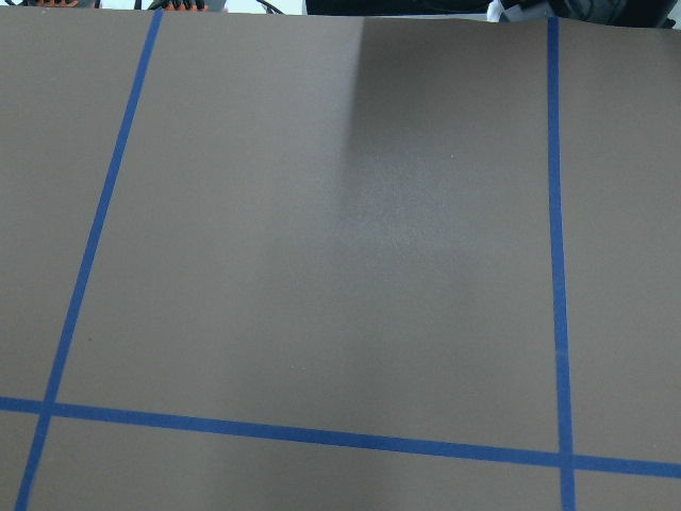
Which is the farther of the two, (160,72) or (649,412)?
(160,72)

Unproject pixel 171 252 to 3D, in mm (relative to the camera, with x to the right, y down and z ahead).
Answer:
(-146, -1, 426)

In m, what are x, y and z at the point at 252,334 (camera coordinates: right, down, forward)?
(-0.072, 0.066, 0.400)

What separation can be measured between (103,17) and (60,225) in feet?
0.76

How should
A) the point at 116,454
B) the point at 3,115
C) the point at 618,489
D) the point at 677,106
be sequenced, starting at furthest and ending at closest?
the point at 3,115 > the point at 677,106 > the point at 116,454 > the point at 618,489

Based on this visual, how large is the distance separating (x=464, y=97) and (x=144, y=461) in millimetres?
412

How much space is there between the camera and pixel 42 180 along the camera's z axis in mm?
455

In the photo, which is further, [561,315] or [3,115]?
[3,115]

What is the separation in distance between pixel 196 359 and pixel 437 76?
33.5cm

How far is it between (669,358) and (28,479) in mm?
503

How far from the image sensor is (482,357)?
0.39 meters

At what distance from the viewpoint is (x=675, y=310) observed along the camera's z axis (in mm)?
387

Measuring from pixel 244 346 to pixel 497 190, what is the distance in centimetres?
25.3

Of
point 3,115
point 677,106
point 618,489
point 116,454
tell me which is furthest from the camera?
point 3,115

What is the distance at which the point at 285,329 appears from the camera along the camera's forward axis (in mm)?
400

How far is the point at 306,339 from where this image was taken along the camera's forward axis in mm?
397

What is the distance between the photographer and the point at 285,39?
1.601 feet

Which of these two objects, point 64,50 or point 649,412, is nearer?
point 649,412

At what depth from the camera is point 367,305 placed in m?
0.40

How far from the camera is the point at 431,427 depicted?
0.37m

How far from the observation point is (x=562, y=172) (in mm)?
428

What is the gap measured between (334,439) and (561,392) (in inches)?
6.93

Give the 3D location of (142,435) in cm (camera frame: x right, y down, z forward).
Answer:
(-15.4, 14.1, 38.1)
